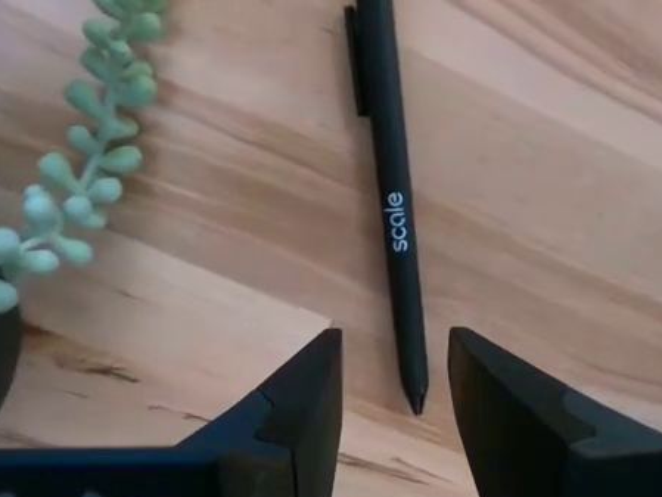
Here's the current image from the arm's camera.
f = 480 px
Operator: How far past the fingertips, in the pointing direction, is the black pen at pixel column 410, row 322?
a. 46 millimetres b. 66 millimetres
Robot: a.
